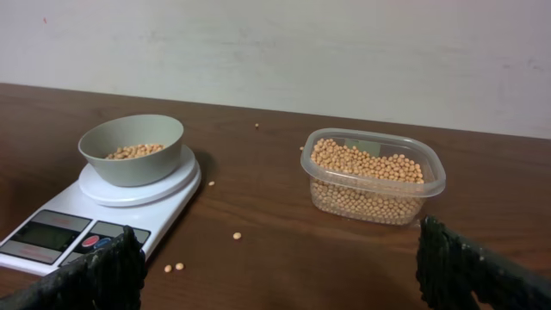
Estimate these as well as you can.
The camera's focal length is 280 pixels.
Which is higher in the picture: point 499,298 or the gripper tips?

The gripper tips are higher in the picture.

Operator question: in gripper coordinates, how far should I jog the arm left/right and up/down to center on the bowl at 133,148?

Shift 19.1cm left and 8.0cm down.

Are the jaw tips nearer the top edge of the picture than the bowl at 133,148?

No.

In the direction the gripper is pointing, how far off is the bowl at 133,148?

27.4cm ahead.

